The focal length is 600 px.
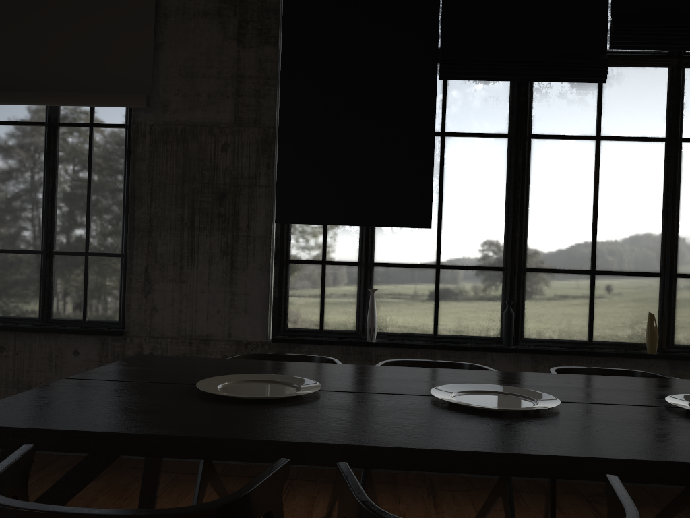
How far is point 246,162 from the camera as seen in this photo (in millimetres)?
4644

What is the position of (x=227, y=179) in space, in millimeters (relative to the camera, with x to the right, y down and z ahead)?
(-916, -772, 4653)

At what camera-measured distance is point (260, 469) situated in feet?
14.9

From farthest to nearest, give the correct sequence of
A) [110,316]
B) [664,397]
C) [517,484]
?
1. [110,316]
2. [517,484]
3. [664,397]

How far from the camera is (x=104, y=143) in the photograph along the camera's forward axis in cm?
481

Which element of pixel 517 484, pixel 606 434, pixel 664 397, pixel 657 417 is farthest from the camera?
pixel 517 484

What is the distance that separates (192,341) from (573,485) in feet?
10.1

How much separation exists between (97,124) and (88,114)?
0.11 meters

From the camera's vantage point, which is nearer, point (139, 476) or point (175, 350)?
point (139, 476)

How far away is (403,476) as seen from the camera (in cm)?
452

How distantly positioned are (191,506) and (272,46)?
13.3ft

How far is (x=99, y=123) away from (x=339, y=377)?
321cm

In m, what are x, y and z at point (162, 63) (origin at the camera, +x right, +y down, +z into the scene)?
(-1.43, -1.68, 4.68)

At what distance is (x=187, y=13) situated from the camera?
4664 millimetres

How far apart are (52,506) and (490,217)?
12.9ft

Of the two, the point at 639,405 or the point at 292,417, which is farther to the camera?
the point at 639,405

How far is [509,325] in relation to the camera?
177 inches

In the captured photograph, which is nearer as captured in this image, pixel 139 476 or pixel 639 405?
pixel 639 405

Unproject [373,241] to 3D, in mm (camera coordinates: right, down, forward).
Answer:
(225, -292, 4697)

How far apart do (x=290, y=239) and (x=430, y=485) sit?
214 centimetres

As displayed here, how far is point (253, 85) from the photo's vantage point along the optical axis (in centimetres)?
464

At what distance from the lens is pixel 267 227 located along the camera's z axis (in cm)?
464

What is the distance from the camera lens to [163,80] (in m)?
4.68
